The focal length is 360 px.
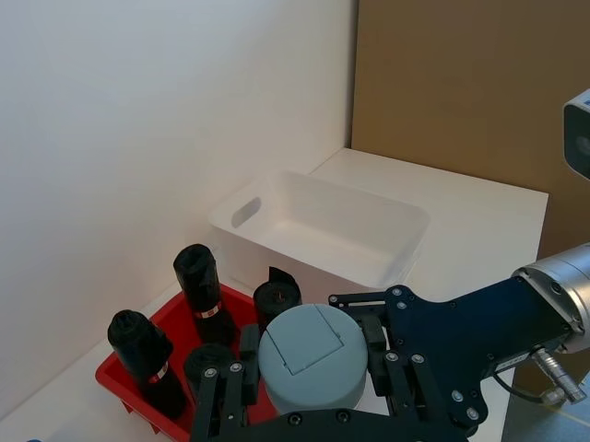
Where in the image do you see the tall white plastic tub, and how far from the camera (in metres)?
(323, 222), 0.672 metres

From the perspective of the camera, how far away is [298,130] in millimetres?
796

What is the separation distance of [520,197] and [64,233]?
841 millimetres

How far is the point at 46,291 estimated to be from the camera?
42.6 cm

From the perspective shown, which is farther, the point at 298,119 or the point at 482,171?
the point at 482,171

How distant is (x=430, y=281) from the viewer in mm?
587

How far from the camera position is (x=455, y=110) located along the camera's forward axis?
0.817 meters

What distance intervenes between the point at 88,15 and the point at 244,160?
1.100 feet

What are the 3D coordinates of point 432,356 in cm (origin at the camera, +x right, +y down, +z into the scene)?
(7.7, 7.9, 20.3)

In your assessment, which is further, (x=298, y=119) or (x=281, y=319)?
(x=298, y=119)

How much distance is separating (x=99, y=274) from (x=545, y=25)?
862 millimetres

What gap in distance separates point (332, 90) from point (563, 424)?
114.6 cm

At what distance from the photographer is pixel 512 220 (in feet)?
2.344

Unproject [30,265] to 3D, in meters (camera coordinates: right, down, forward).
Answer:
(-0.297, 0.056, 0.402)

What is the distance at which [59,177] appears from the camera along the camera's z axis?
40.2cm

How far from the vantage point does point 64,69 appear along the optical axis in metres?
0.375

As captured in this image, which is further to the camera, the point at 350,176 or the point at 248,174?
the point at 350,176

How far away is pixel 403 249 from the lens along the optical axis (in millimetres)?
598
